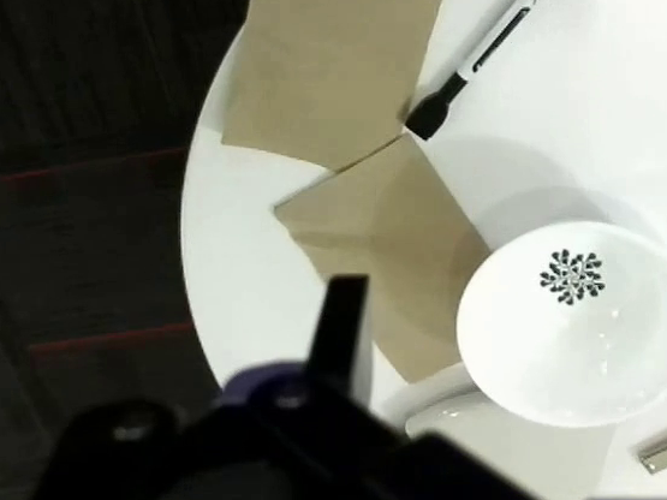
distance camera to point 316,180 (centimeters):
56
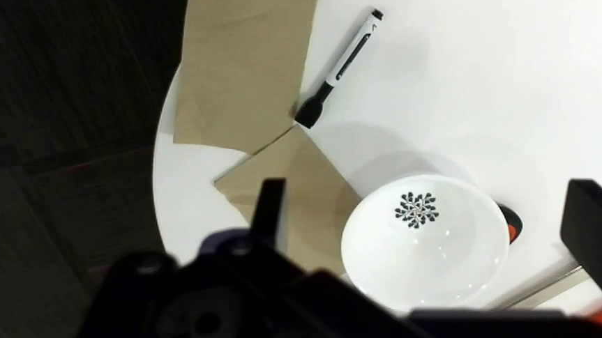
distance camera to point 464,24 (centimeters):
42
